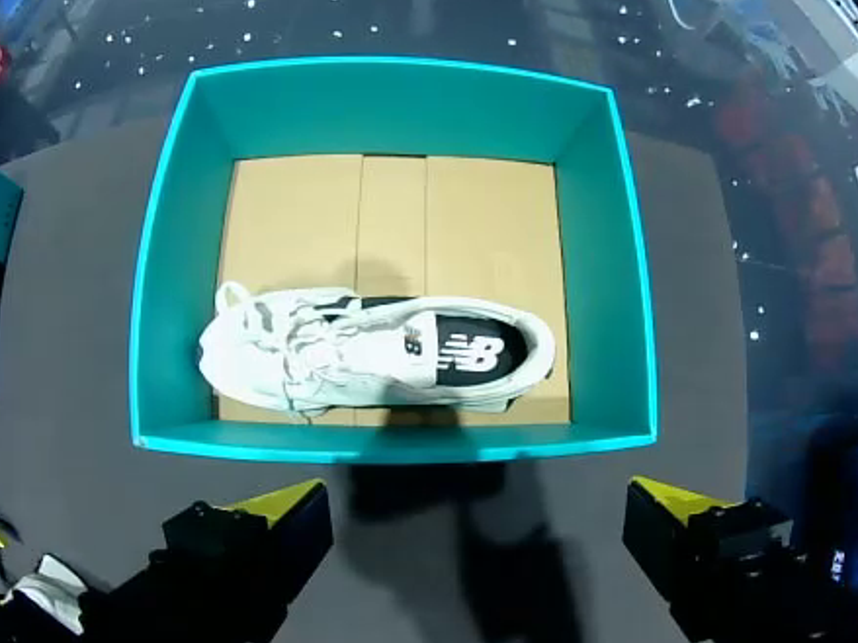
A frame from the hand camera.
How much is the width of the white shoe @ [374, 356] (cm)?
7.5 cm wide.

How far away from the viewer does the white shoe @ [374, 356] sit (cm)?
Its depth is about 28.0 cm.

